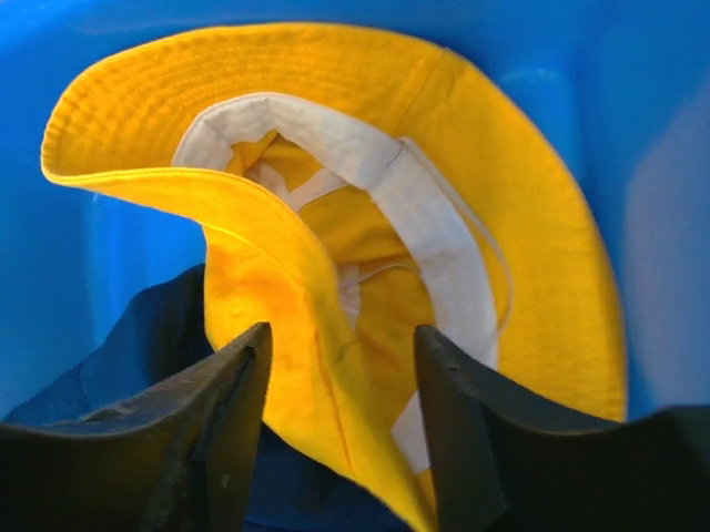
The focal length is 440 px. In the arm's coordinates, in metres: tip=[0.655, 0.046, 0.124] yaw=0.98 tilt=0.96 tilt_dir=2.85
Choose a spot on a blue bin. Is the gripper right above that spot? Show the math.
Blue bin: at (610, 74)
Spot straight below the gripper: (409, 312)
Error right in the image ≈ 0.088 m
Error up in the image ≈ 0.096 m
Image right, in the arm's axes = (cos(yaw), sin(yaw)) = (cos(0.98), sin(0.98)) = (0.557, 0.830)
Image up, in the arm's axes = (-sin(yaw), cos(yaw)) = (-0.830, 0.557)
Move = error right * image right + error up * image up = 0.088 * (0.557, 0.830) + 0.096 * (-0.830, 0.557) = (-0.031, 0.127) m
Goal = tip + move = (0.655, 0.046) + (-0.031, 0.127) = (0.624, 0.173) m
Distance to move = sqrt((-0.031)^2 + 0.127^2) = 0.131 m
Lined up (within 0.02 m)? 0.131 >= 0.02, so no
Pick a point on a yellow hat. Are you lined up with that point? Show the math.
Yellow hat: at (346, 161)
Spot straight below the gripper: (409, 312)
Error right in the image ≈ -0.030 m
Error up in the image ≈ 0.080 m
Image right, in the arm's axes = (cos(yaw), sin(yaw)) = (cos(0.98), sin(0.98)) = (0.557, 0.830)
Image up, in the arm's axes = (-sin(yaw), cos(yaw)) = (-0.830, 0.557)
Move = error right * image right + error up * image up = -0.030 * (0.557, 0.830) + 0.080 * (-0.830, 0.557) = (-0.083, 0.020) m
Goal = tip + move = (0.655, 0.046) + (-0.083, 0.020) = (0.572, 0.066) m
Distance to move = sqrt((-0.083)^2 + 0.020^2) = 0.085 m
Lined up (within 0.02 m)? 0.085 >= 0.02, so no
